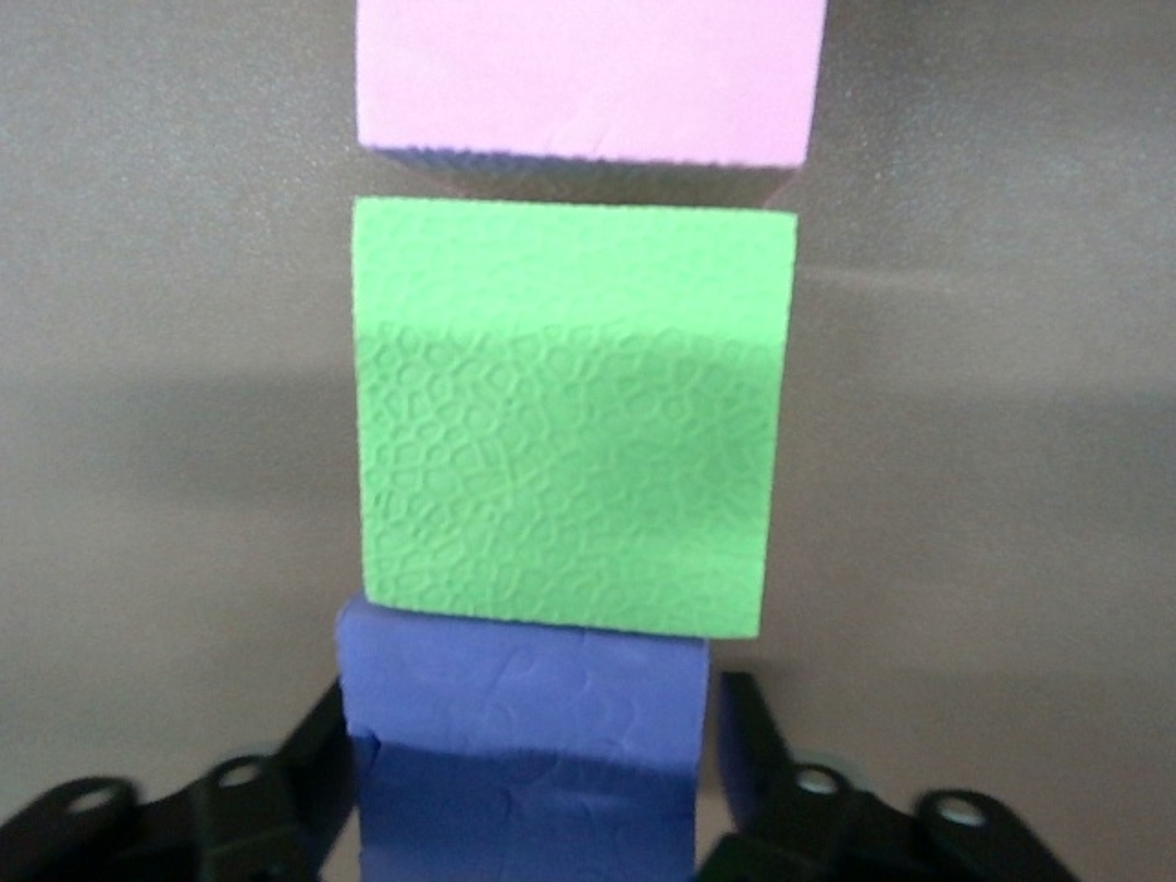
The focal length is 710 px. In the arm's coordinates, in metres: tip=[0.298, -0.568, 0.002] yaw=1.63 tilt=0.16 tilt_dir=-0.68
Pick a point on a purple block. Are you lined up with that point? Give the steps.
Purple block: pixel (524, 737)
Spot straight below the gripper: (549, 718)
Gap right in the image: about 0.006 m (as if seen from straight overhead; perspective puts the point's pixel left of the landing spot)
Gap up in the image: about 0.027 m (as if seen from straight overhead; perspective puts the point's pixel below the landing spot)
Image right, in the arm's axes = (cos(yaw), sin(yaw)) = (cos(1.63), sin(1.63)) = (-0.059, 0.998)
Image up, in the arm's axes = (-sin(yaw), cos(yaw)) = (-0.998, -0.059)
Move = gap right * image right + gap up * image up = 0.006 * (-0.059, 0.998) + 0.027 * (-0.998, -0.059) = (-0.027, 0.004) m
Goal = tip + move = (0.298, -0.568) + (-0.027, 0.004) = (0.271, -0.564) m
Length of the move = sqrt((-0.027)^2 + 0.004^2) = 0.027 m
Lined up (within 0.02 m)? 0.027 >= 0.02, so no
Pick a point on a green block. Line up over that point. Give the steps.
Green block: pixel (572, 414)
Spot straight below the gripper: (549, 718)
Gap right in the image: about 0.015 m
Gap up in the image: about 0.078 m
Image right, in the arm's axes = (cos(yaw), sin(yaw)) = (cos(1.63), sin(1.63)) = (-0.059, 0.998)
Image up, in the arm's axes = (-sin(yaw), cos(yaw)) = (-0.998, -0.059)
Move = gap right * image right + gap up * image up = 0.015 * (-0.059, 0.998) + 0.078 * (-0.998, -0.059) = (-0.079, 0.010) m
Goal = tip + move = (0.298, -0.568) + (-0.079, 0.010) = (0.219, -0.558) m
Length of the move = sqrt((-0.079)^2 + 0.010^2) = 0.080 m
Already lined up (within 0.02 m)? 0.080 >= 0.02, so no
